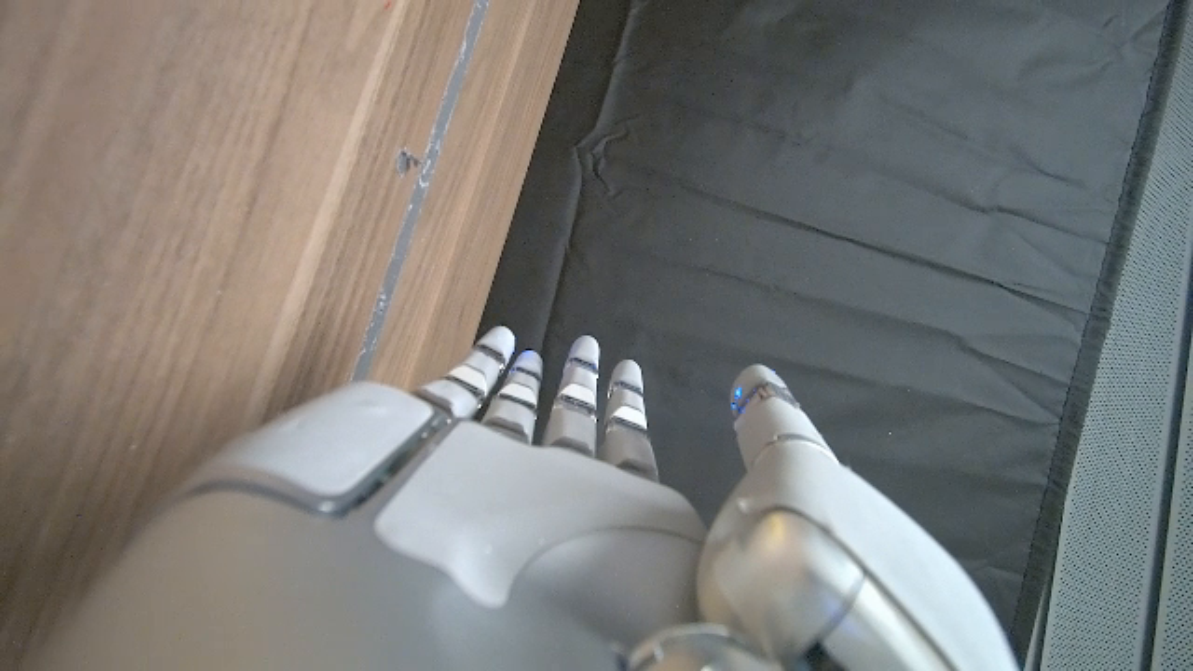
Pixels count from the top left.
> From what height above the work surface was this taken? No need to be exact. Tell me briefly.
It's 128 mm up.
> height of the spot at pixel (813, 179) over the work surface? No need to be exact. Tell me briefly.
Its height is 367 mm.
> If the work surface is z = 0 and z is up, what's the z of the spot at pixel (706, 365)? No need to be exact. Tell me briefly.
Its height is 293 mm.
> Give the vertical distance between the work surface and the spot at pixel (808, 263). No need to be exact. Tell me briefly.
Its height is 390 mm.
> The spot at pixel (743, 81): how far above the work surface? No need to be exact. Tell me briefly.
It's 239 mm up.
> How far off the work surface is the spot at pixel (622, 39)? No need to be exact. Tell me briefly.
Its height is 70 mm.
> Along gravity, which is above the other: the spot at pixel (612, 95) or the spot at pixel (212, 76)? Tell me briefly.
It's the spot at pixel (612, 95).
